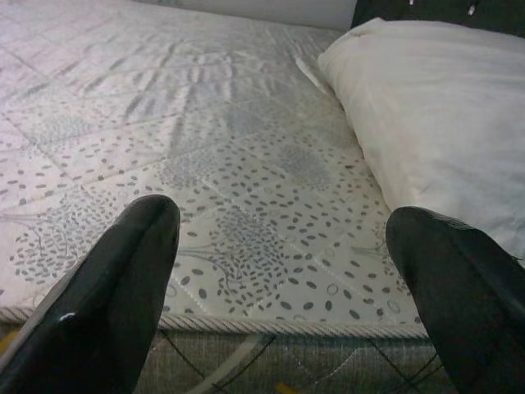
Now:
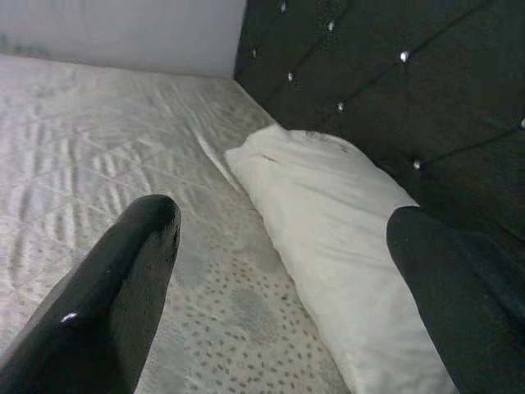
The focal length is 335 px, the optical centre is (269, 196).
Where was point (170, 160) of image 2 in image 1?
[260, 65]
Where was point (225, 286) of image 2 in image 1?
[279, 140]
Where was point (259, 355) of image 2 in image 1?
[295, 191]
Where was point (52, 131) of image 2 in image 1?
[162, 37]
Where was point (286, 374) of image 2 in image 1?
[323, 214]
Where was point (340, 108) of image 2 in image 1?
[471, 12]
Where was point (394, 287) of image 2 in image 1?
[505, 100]
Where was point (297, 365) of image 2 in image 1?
[342, 214]
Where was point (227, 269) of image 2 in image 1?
[288, 133]
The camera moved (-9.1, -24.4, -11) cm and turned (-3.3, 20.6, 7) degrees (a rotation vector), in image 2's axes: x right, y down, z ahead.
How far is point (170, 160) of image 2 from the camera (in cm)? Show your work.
Same point in image 1: (260, 65)
Lens distortion: small
Corrected for the turn = (260, 65) rotated by (3.3, -20.6, -7) degrees = (111, 39)
Shift in y = 39 − 160 = -121 px
Pixels from centre = 39 − 196 = -157 px
Depth = (focal length × move down − pixels from centre × move ahead) ÷ shift = (335 × (-24.4) − (-157) × (-11)) ÷ (-121) = (-8174 − 1727) ÷ (-121) = -9901 ÷ (-121) = 81.8 cm
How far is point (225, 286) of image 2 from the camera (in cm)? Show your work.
Same point in image 1: (279, 140)
Lens distortion: small
Corrected for the turn = (279, 140) rotated by (3.3, -20.6, -7) degrees = (145, 123)
Shift in y = 123 − 286 = -163 px
Pixels from centre = 123 − 196 = -73 px
Depth = (focal length × move down − pixels from centre × move ahead) ÷ shift = (335 × (-24.4) − (-73) × (-11)) ÷ (-163) = (-8174 − 803) ÷ (-163) = -8977 ÷ (-163) = 55.1 cm
